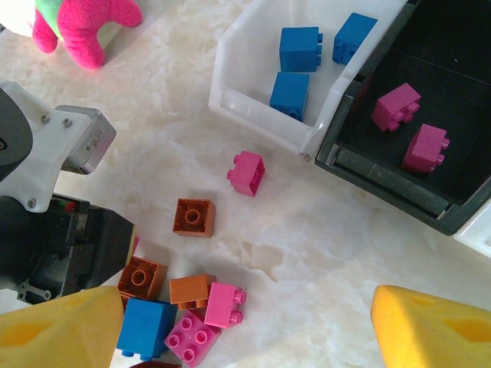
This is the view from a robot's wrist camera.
Input: A caption banner slides in from one edge of the photo. From which edge, bottom or top, must it come to cover the blue brick @ column 355, row 30 before the magenta brick @ column 423, row 157?
Output: top
Input: In the camera view, which side of the blue brick @ column 355, row 30, right or left, faces away from the gripper?
Output: right
Input: With the gripper at the image centre, which of its sides is more likely to bump the magenta brick @ column 423, row 157, left or right?
Output: right
Input: Would a small pan to the right move the pink brick @ column 396, row 107 closer to the edge of the picture?
Output: no
Input: Which half of the photo, right or left, would you crop off to get rid of the magenta brick @ column 423, row 157?
Output: right
